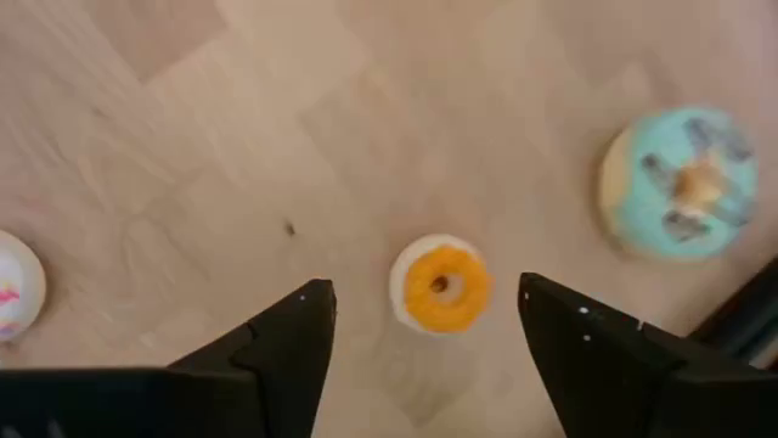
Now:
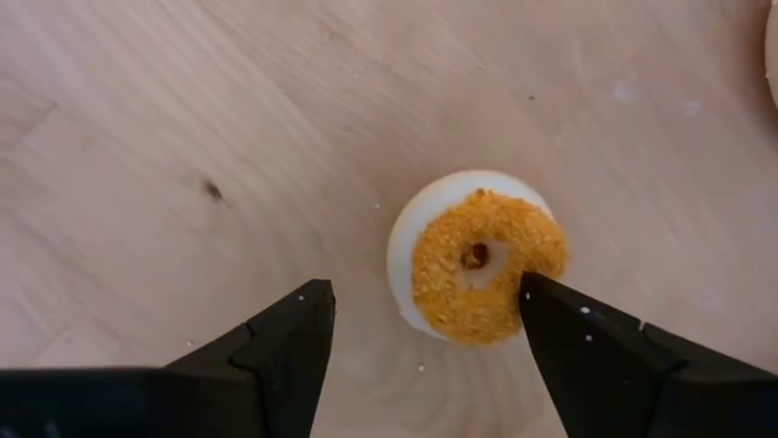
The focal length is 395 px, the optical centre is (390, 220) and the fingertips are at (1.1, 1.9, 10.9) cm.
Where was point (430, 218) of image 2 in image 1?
[419, 258]
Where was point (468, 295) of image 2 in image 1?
[435, 304]
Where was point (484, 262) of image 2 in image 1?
[444, 288]
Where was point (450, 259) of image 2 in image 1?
[428, 280]
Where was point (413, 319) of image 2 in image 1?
[402, 315]
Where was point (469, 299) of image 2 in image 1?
[435, 308]
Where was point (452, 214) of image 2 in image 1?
[431, 257]
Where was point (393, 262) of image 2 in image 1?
[393, 281]
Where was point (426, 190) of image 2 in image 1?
[415, 241]
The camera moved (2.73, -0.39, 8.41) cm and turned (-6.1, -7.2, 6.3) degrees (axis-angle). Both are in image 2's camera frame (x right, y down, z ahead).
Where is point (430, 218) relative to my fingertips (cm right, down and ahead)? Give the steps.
In image 1: (419, 258)
Lens distortion: small
Without the rotation = (419, 258) rotated by (6.1, 7.2, -6.3) degrees = (471, 210)
Parallax in x = 471 - 430 = 41 px
Pixels from centre = 471 - 390 = 81 px
Depth = (focal length * move right - pixels from centre * move ahead) / parallax = (395 * 2.73 - 81 * 8.41) / 41 = (1078.35 - 681.21) / 41 = 397.14 / 41 = 9.7 cm
Right of the camera = (x - centre x) * depth / focal length = (430 - 390) * 9.7 / 395 = 1.0 cm
Down from the camera = (y - centre y) * depth / focal length = (218 - 220) * 9.7 / 395 = 0.0 cm
Offset = (right, down, depth) - fingertips = (1.0, 0.0, 9.7) - (1.1, 1.9, 10.9) = (-0.1, -1.9, -1.2) cm
Between the fingers? no
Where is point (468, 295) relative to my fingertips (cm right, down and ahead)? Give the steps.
In image 1: (435, 304)
Lens distortion: small
Without the rotation = (435, 304) rotated by (6.1, 7.2, -6.3) degrees = (492, 254)
Parallax in y = 254 - 295 = -41 px
Pixels from centre = 254 - 220 = 34 px
Depth = (focal length * move down - pixels from centre * move ahead) / parallax = (395 * (-0.39) - 34 * 8.41) / (-41) = (-154.05 - 285.94) / (-41) = -439.99 / (-41) = 10.7 cm
Right of the camera = (x - centre x) * depth / focal length = (468 - 390) * 10.7 / 395 = 2.1 cm
Down from the camera = (y - centre y) * depth / focal length = (295 - 220) * 10.7 / 395 = 2.0 cm
Offset = (right, down, depth) - fingertips = (2.1, 2.0, 10.7) - (1.1, 1.9, 10.9) = (1.0, 0.1, -0.2) cm
Between the fingers? yes
